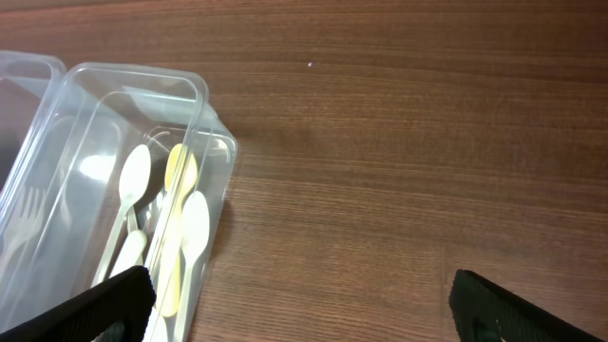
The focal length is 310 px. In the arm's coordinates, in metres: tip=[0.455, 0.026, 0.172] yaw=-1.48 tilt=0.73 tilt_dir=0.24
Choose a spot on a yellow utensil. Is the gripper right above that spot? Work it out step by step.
Yellow utensil: at (169, 274)
Going straight down, the gripper lands at: (329, 271)
Gap right in the image ≈ -0.143 m
Gap up in the image ≈ -0.004 m
Image right, in the arm's axes = (cos(yaw), sin(yaw)) = (cos(-1.48), sin(-1.48)) = (0.091, -0.996)
Image up, in the arm's axes = (-sin(yaw), cos(yaw)) = (0.996, 0.091)
Move = gap right * image right + gap up * image up = -0.143 * (0.091, -0.996) + (-0.004) * (0.996, 0.091) = (-0.017, 0.142) m
Goal = tip + move = (0.455, 0.026) + (-0.017, 0.142) = (0.438, 0.168) m
Length of the move = sqrt((-0.017)^2 + 0.142^2) = 0.143 m
Lined up (within 0.02 m)? 0.143 >= 0.02, so no
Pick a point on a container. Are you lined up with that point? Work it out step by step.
Container: at (123, 105)
Going straight down, the gripper lands at: (329, 271)
Gap right in the image ≈ -0.193 m
Gap up in the image ≈ 0.150 m
Image right, in the arm's axes = (cos(yaw), sin(yaw)) = (cos(-1.48), sin(-1.48)) = (0.091, -0.996)
Image up, in the arm's axes = (-sin(yaw), cos(yaw)) = (0.996, 0.091)
Move = gap right * image right + gap up * image up = -0.193 * (0.091, -0.996) + 0.150 * (0.996, 0.091) = (0.132, 0.206) m
Goal = tip + move = (0.455, 0.026) + (0.132, 0.206) = (0.587, 0.232) m
Length of the move = sqrt(0.132^2 + 0.206^2) = 0.245 m
Lined up (within 0.02 m)? 0.245 >= 0.02, so no
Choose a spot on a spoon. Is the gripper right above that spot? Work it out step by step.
Spoon: at (138, 164)
Going straight down, the gripper lands at: (329, 271)
Gap right in the image ≈ -0.187 m
Gap up in the image ≈ 0.098 m
Image right, in the arm's axes = (cos(yaw), sin(yaw)) = (cos(-1.48), sin(-1.48)) = (0.091, -0.996)
Image up, in the arm's axes = (-sin(yaw), cos(yaw)) = (0.996, 0.091)
Move = gap right * image right + gap up * image up = -0.187 * (0.091, -0.996) + 0.098 * (0.996, 0.091) = (0.081, 0.195) m
Goal = tip + move = (0.455, 0.026) + (0.081, 0.195) = (0.536, 0.221) m
Length of the move = sqrt(0.081^2 + 0.195^2) = 0.211 m
Lined up (within 0.02 m)? 0.211 >= 0.02, so no
